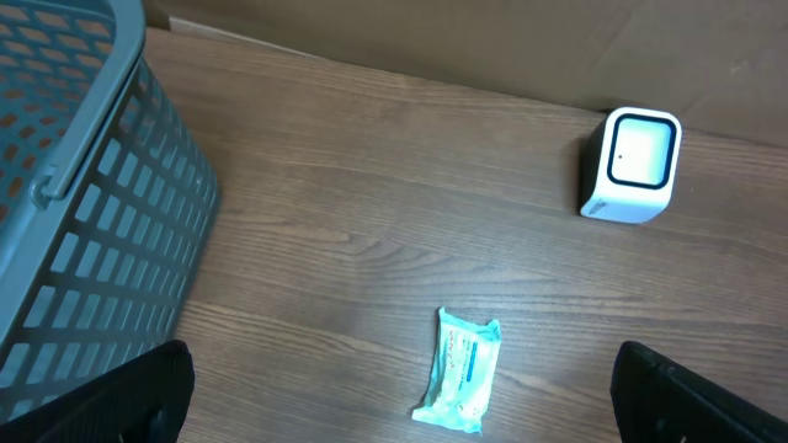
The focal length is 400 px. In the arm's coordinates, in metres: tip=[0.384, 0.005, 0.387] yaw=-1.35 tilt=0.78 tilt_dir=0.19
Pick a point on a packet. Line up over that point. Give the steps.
Packet: at (452, 410)
Where the gripper would land: (380, 358)
Gap right in the image ≈ 0.077 m
Gap up in the image ≈ -0.052 m
Image right, in the arm's axes = (cos(yaw), sin(yaw)) = (cos(-1.35), sin(-1.35)) = (0.219, -0.976)
Image up, in the arm's axes = (-sin(yaw), cos(yaw)) = (0.976, 0.219)
Move = gap right × image right + gap up × image up = 0.077 × (0.219, -0.976) + (-0.052) × (0.976, 0.219) = (-0.034, -0.087) m
New position = tip + move = (0.384, 0.005) + (-0.034, -0.087) = (0.350, -0.082) m
Distance to move = √((-0.034)² + (-0.087)²) = 0.093 m
Lined up to begin with (within 0.02 m)? 0.093 ≥ 0.02, so no
